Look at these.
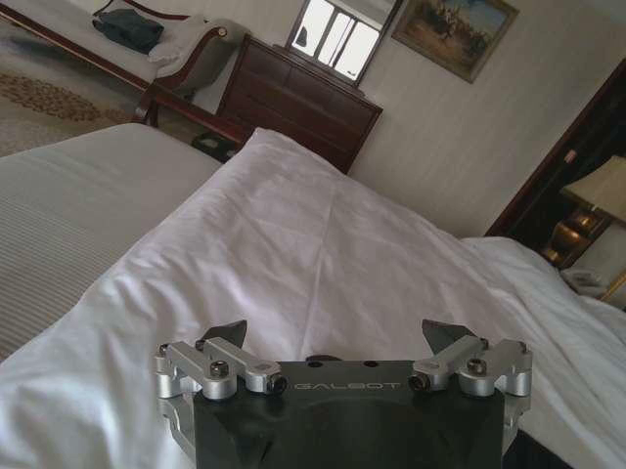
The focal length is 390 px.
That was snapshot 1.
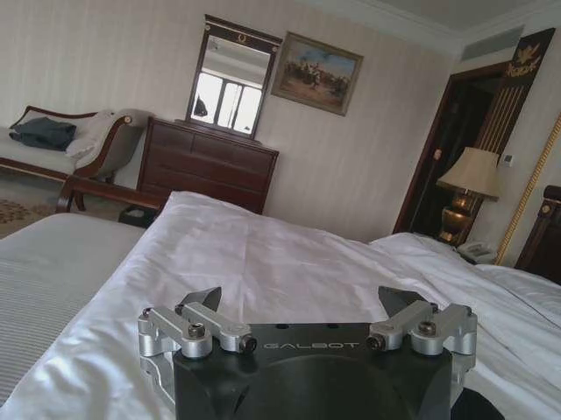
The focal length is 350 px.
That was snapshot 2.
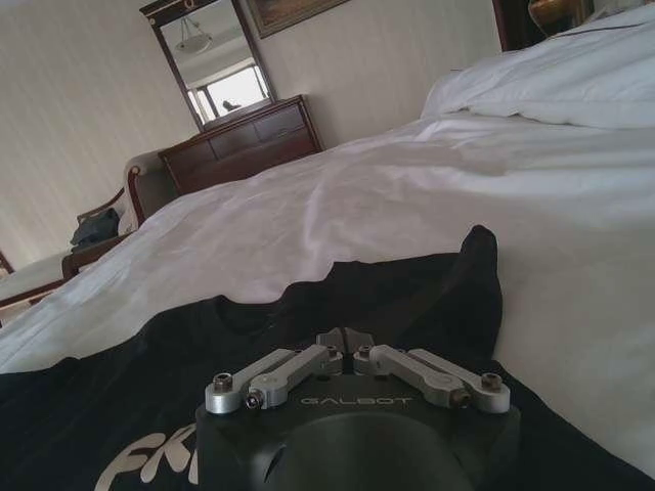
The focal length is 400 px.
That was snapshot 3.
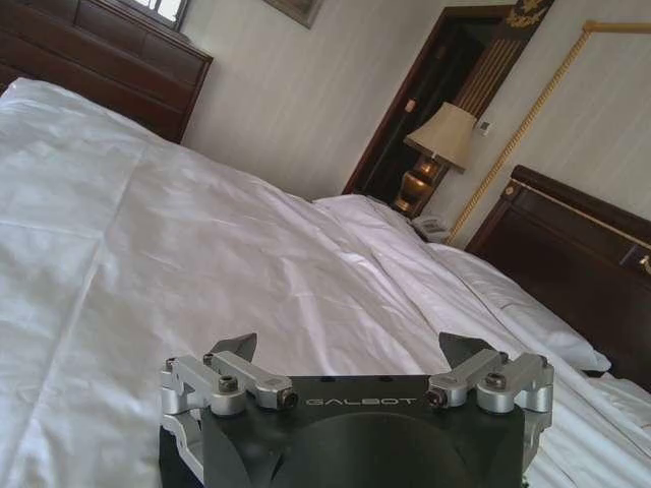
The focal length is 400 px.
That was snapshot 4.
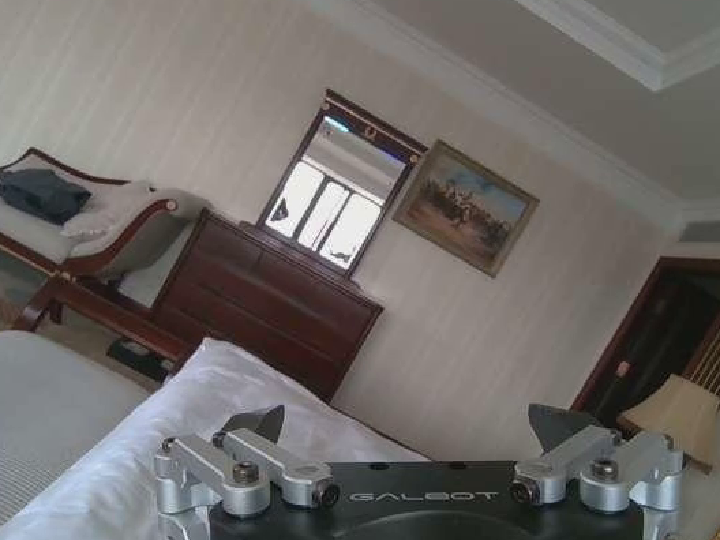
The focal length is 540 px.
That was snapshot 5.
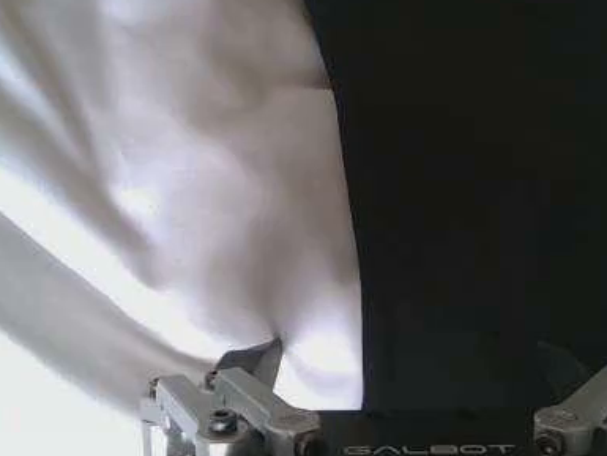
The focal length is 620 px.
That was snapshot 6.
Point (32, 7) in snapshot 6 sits 21.2 cm from the camera.
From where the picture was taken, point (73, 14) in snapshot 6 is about 22.0 cm away.
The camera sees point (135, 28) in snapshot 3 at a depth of 311.9 cm.
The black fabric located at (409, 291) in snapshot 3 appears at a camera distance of 36.1 cm.
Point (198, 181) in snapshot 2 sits 311.4 cm from the camera.
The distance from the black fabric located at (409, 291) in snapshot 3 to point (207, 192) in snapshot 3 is 124.6 cm.
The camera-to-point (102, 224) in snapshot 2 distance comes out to 151.2 cm.
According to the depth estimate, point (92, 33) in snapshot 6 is 22.2 cm from the camera.
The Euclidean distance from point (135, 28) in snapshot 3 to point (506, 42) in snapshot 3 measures 285.5 cm.
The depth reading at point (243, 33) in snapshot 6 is 24.5 cm.
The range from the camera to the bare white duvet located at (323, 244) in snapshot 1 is 93.4 cm.
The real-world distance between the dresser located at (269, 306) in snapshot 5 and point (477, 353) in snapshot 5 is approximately 148.5 cm.
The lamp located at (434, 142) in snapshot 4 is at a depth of 237.0 cm.
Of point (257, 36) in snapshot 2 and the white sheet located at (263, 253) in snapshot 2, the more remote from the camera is point (257, 36) in snapshot 2.
